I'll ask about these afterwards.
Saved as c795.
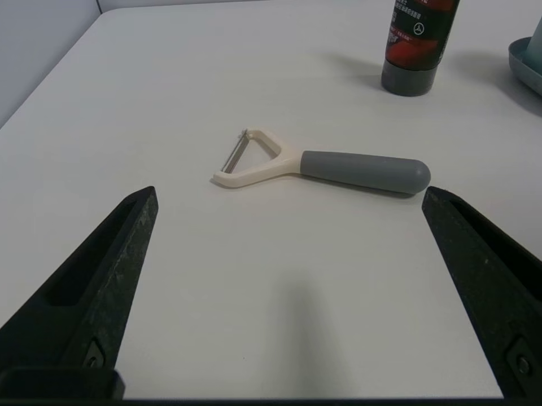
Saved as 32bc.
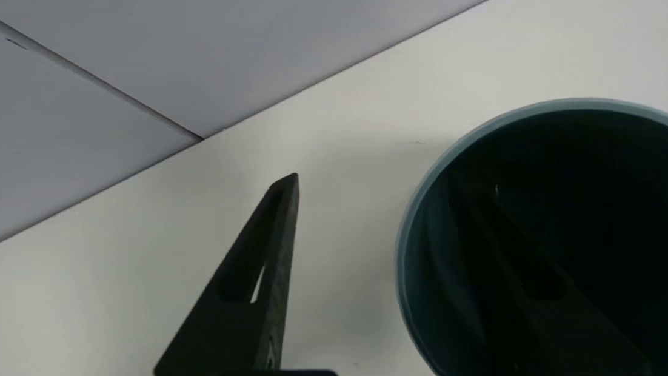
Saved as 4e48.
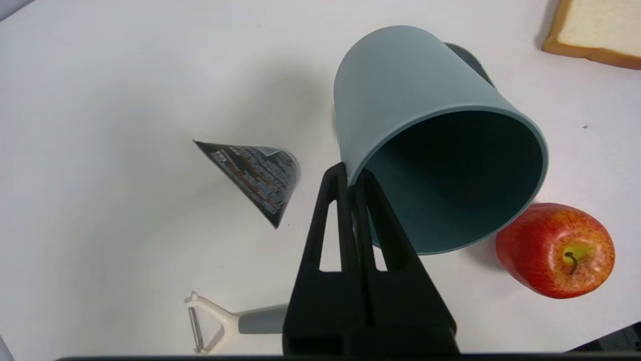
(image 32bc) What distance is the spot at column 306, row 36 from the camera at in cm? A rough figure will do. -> 18 cm
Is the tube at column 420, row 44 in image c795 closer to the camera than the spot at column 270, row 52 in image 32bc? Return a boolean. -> false
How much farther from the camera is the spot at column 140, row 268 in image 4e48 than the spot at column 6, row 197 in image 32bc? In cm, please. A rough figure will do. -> 14 cm
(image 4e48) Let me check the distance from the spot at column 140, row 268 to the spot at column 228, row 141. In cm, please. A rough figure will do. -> 17 cm
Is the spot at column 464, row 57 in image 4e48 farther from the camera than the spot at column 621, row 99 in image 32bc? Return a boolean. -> true
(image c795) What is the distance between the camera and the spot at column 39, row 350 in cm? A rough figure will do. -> 6 cm
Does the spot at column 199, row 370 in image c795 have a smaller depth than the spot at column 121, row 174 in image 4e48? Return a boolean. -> true
